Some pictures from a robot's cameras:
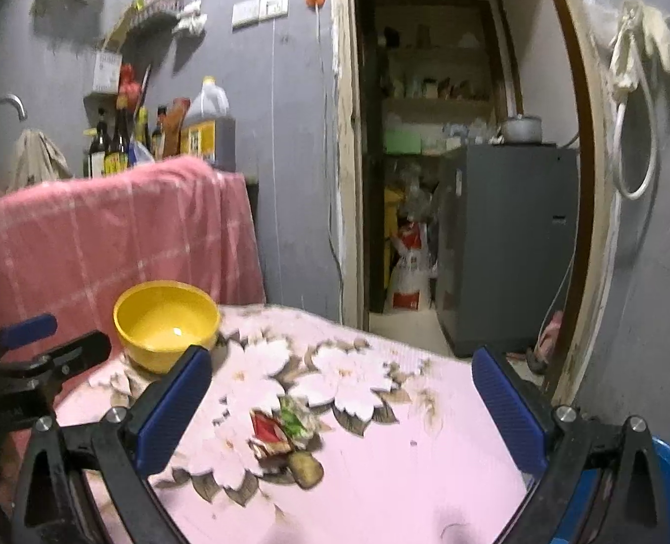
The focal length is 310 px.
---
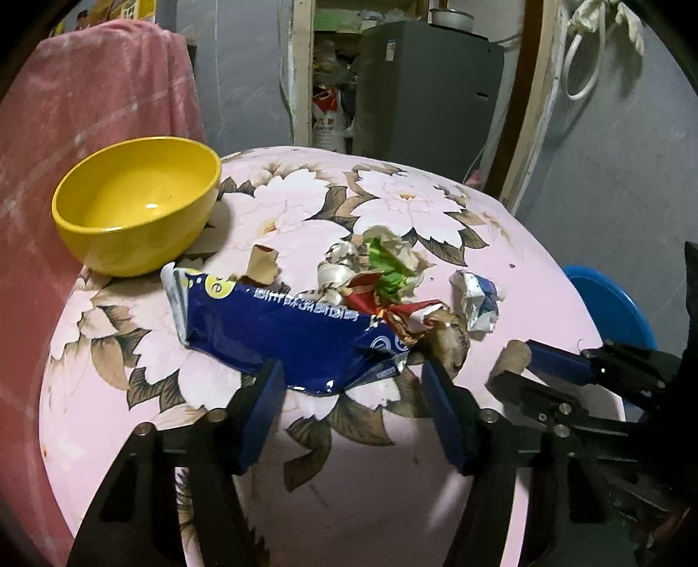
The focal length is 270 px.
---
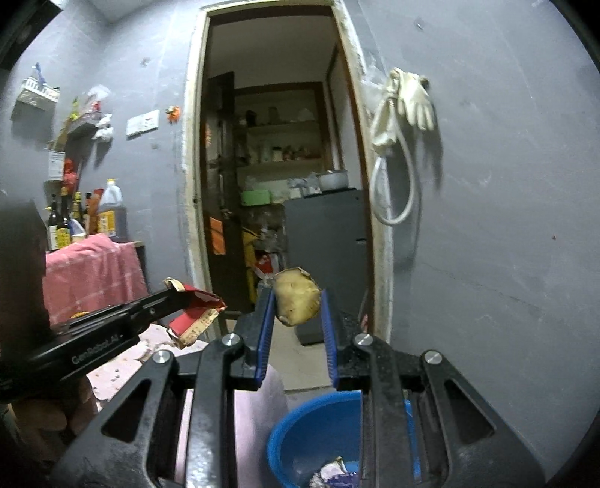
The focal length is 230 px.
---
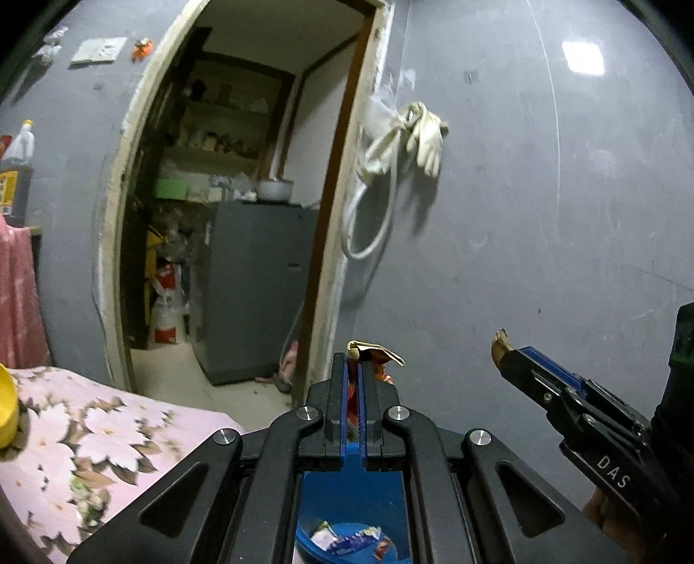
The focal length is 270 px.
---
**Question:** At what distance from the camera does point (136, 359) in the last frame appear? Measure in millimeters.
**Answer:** Close to 1077 mm.

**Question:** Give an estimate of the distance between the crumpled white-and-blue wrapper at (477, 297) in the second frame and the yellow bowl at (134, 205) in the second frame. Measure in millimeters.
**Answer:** 285 mm or so.

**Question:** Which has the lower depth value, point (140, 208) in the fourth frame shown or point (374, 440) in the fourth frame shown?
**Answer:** Point (374, 440) in the fourth frame shown.

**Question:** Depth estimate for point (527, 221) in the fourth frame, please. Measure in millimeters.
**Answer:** The depth is 508 mm.

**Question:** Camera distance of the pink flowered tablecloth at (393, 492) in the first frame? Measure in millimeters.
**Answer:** 189 mm.

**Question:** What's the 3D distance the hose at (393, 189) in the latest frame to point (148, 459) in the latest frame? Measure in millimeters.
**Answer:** About 838 mm apart.

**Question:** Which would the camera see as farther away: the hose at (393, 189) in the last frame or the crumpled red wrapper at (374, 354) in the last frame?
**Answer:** I think the hose.

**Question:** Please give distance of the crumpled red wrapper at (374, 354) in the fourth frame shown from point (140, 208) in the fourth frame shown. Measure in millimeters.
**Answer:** Somewhere around 1514 mm.

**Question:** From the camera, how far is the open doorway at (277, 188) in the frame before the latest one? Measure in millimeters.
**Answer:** Around 2128 mm.

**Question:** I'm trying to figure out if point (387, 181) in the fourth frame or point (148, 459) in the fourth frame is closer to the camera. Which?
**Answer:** It looks like point (148, 459) in the fourth frame is nearer.

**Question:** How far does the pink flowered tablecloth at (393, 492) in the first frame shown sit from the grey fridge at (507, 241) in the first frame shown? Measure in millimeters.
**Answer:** The distance is about 1016 mm.

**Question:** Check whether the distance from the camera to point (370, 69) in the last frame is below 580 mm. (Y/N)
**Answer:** N

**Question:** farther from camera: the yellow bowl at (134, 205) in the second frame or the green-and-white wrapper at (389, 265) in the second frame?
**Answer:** My answer is the yellow bowl.

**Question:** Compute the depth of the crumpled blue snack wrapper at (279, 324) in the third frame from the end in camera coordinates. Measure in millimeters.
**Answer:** Around 118 mm.

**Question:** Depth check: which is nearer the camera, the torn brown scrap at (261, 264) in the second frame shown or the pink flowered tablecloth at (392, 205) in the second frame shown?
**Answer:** The torn brown scrap is nearer.

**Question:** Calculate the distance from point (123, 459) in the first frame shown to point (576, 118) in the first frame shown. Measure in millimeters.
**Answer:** The distance is about 1405 mm.

